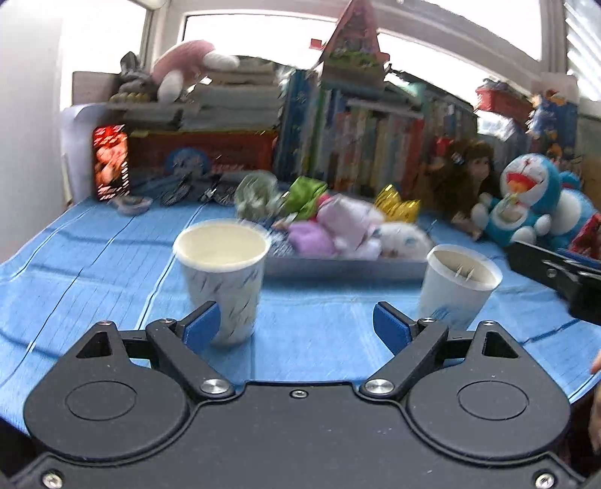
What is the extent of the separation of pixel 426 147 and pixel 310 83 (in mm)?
345

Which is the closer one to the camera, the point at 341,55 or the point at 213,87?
the point at 213,87

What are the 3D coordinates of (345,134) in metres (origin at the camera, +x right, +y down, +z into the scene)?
(0.112, -0.248, 0.638)

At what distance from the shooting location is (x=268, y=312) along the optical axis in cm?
28.0

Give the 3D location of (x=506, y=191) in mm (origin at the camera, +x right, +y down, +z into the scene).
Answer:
(482, -108, 516)

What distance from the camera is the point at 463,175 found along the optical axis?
1.925 feet

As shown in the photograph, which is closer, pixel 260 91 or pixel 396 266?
pixel 396 266

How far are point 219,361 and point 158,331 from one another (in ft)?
0.488

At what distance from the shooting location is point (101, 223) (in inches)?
15.32

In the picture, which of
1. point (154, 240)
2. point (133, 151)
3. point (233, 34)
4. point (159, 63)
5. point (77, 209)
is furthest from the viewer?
point (233, 34)

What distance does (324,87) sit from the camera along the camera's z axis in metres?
0.577

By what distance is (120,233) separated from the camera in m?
0.370

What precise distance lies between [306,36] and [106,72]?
22.28 inches

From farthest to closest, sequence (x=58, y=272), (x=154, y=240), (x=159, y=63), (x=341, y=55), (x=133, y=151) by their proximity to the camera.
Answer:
(x=341, y=55), (x=133, y=151), (x=159, y=63), (x=154, y=240), (x=58, y=272)

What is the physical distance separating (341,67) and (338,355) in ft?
2.081

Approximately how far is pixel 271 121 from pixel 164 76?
26.6 cm

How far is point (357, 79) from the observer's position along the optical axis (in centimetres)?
59.5

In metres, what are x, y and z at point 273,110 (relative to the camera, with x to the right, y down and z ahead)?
(-0.053, -0.267, 0.548)

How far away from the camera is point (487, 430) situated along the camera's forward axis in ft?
0.121

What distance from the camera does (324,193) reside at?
43.0 cm

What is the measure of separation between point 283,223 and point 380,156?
1.394 feet

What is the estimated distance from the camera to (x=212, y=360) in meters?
0.213
